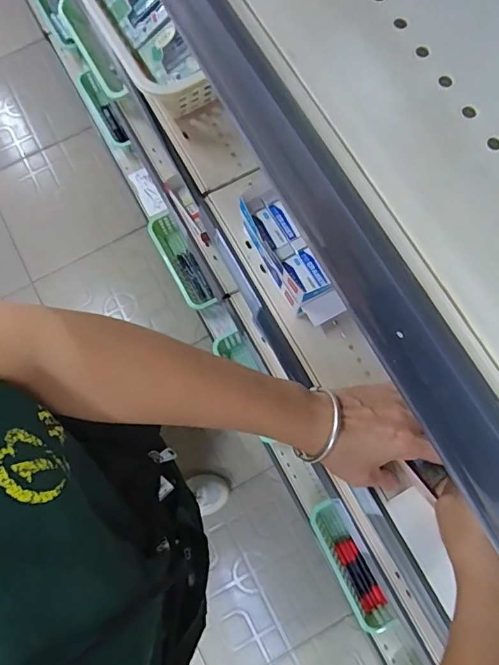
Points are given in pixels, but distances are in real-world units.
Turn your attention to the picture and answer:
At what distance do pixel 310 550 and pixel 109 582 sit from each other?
1.14 m

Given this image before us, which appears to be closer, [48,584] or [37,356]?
[48,584]

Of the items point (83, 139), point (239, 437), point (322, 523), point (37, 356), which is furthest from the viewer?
point (83, 139)

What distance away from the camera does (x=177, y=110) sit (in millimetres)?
493

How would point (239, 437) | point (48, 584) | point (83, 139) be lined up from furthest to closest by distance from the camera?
point (83, 139) > point (239, 437) > point (48, 584)

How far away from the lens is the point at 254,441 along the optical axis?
116.2 cm

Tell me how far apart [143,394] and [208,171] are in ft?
0.98

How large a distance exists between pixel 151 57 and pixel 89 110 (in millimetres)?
1060

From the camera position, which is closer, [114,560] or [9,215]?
[114,560]

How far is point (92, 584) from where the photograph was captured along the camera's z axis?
0.734 ft

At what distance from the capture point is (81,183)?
1.56 m

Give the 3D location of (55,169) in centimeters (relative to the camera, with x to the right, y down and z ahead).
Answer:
(-67.4, -56.8, 158.5)

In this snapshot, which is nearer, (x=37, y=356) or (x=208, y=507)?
(x=37, y=356)

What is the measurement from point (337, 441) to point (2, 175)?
1.64 metres

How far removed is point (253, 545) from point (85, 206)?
1252mm

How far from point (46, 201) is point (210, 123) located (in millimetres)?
1266

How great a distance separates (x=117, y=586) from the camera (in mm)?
239

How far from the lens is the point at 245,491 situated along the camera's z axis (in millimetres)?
1293

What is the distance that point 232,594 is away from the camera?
1.14 metres

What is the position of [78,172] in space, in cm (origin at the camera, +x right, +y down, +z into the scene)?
(-58.5, -54.5, 155.4)

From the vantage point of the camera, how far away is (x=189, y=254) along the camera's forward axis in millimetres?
1195

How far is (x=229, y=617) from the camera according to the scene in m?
1.13

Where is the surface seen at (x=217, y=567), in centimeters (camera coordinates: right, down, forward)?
(-8.2, 59.9, 116.3)
